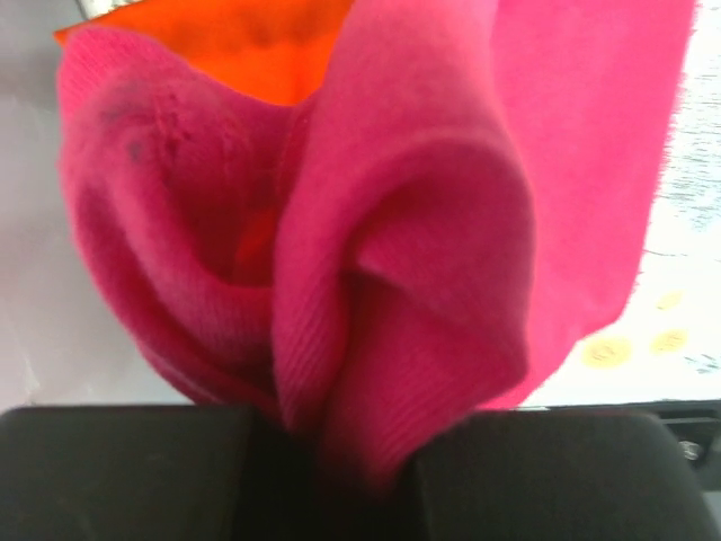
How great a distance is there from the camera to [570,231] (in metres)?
0.20

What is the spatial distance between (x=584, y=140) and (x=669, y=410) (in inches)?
11.04

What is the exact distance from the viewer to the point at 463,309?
0.06 meters

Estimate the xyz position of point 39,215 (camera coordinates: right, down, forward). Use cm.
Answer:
(-15.3, -2.9, 21.4)

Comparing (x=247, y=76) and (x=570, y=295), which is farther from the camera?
(x=570, y=295)

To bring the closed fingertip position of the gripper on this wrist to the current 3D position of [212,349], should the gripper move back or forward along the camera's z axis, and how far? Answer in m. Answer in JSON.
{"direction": "back", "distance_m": 0.071}

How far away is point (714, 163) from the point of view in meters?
0.24

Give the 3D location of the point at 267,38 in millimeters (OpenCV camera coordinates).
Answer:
(-34, -97, 180)

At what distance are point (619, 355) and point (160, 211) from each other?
0.34 metres

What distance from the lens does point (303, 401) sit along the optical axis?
0.07 metres

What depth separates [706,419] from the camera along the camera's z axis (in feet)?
1.12

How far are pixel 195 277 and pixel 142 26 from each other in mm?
152

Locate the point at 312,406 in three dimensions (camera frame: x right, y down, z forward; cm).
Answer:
(-0.6, 2.0, 6.8)

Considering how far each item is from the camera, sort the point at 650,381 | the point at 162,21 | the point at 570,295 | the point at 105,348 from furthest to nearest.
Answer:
the point at 650,381 > the point at 105,348 > the point at 570,295 > the point at 162,21

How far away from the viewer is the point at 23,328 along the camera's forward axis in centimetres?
20.1

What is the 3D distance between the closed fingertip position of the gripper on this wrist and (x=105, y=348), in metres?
0.17

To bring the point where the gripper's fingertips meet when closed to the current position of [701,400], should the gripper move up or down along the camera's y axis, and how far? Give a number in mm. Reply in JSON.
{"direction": "down", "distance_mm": 79}

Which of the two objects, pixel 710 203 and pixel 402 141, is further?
pixel 710 203

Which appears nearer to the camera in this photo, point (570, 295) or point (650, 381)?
point (570, 295)

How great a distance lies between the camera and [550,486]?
1.19 inches

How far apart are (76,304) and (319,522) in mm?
216

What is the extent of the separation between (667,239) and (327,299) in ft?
0.91

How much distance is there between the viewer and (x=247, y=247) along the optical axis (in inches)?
3.43

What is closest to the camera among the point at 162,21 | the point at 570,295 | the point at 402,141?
the point at 402,141

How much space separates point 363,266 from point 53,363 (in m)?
0.22

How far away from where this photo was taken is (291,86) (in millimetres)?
183

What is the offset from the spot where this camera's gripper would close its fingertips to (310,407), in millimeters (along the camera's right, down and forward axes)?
(-5, 3, -81)
